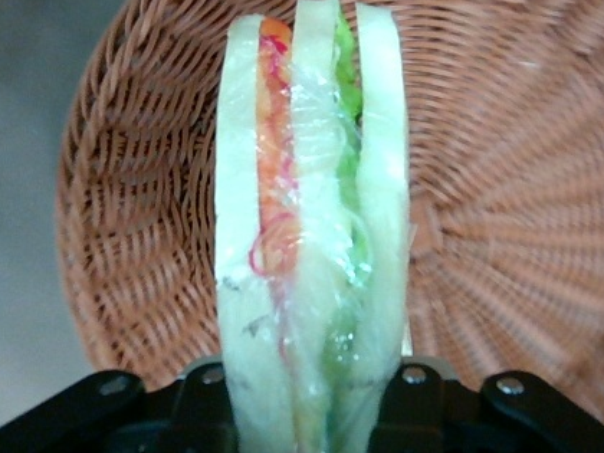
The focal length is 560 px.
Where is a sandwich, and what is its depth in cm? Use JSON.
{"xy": [315, 258], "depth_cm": 11.7}
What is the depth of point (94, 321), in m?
0.24
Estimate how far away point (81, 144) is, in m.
0.23
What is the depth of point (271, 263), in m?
0.12
